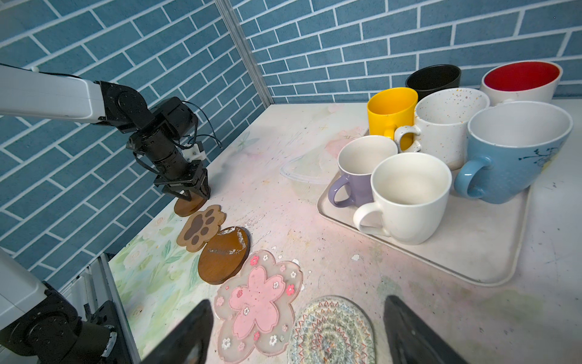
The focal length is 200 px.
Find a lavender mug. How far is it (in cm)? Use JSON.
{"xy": [366, 150], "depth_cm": 34.8}
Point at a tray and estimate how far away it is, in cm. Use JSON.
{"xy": [473, 245], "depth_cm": 26.2}
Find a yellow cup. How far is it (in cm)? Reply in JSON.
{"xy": [391, 105], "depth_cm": 38.4}
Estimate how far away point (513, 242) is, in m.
0.250
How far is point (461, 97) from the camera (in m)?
0.319
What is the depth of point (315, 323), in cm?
26.9
